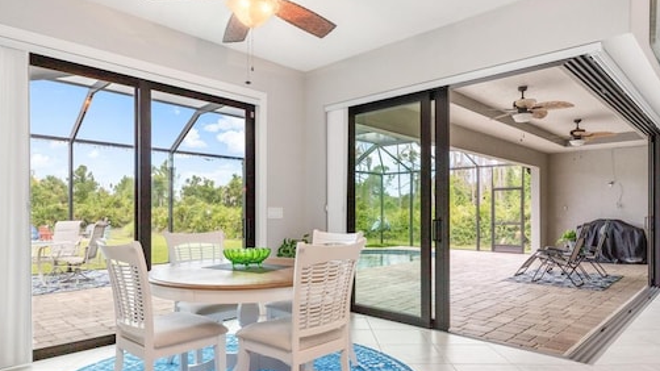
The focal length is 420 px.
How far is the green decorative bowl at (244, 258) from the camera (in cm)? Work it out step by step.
Edge pixels: (223, 254), (270, 254)
Real size ≈ 30.3 cm
Size in the image = 270 − 223 = 47 px
Distance = focal length × real size / size in the image = 420 × 30.3 / 47 = 270.8 cm
